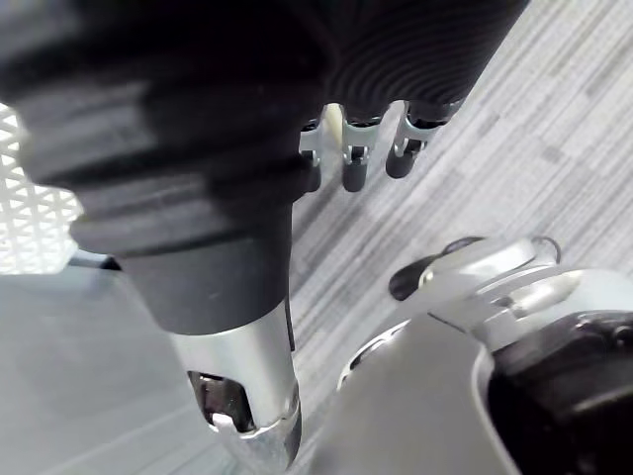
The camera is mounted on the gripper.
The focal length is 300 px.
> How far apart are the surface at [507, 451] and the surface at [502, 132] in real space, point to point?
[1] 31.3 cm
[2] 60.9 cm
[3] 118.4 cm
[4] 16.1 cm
2
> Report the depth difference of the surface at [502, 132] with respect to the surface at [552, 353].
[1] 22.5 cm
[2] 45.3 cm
2
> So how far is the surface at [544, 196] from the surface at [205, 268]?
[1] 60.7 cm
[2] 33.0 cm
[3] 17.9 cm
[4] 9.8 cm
1
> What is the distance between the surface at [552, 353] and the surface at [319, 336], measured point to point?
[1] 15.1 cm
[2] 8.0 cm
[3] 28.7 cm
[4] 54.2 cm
4
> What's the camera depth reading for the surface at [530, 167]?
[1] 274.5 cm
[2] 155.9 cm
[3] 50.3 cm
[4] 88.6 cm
3
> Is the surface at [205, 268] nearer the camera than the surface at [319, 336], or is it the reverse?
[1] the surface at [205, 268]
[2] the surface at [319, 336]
1
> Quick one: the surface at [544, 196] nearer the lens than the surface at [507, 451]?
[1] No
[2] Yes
1
